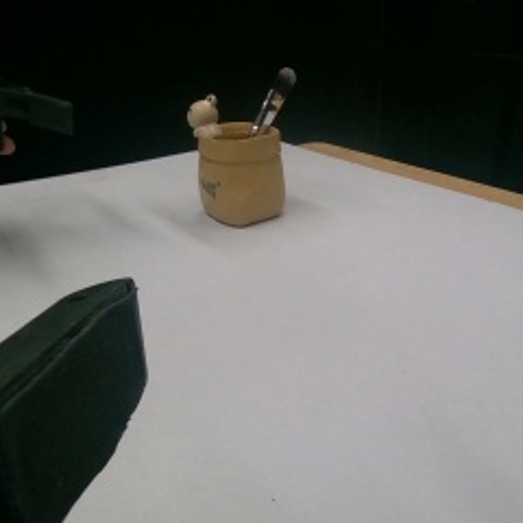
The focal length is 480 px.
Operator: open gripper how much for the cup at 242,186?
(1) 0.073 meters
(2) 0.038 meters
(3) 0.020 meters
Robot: 1
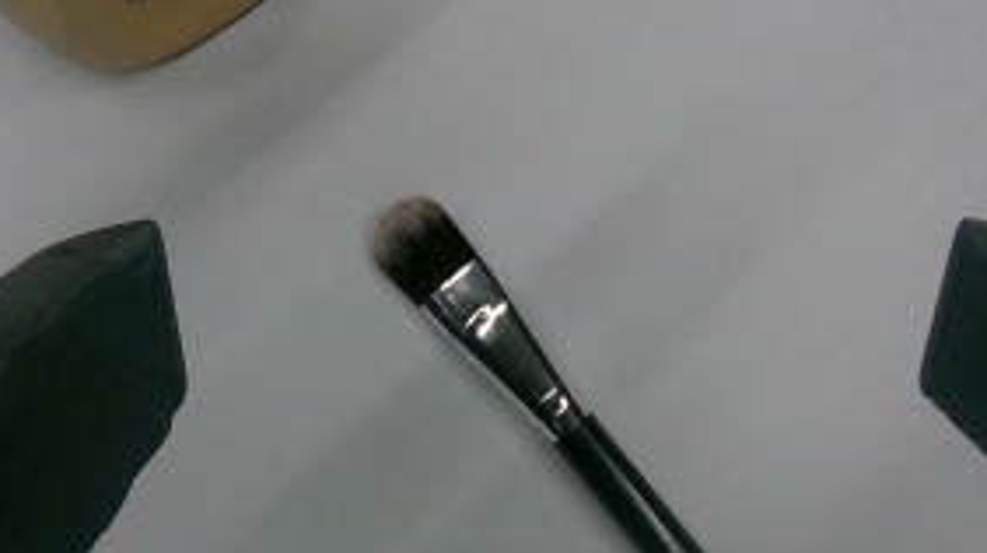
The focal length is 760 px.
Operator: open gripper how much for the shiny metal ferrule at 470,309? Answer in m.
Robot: 0.014 meters
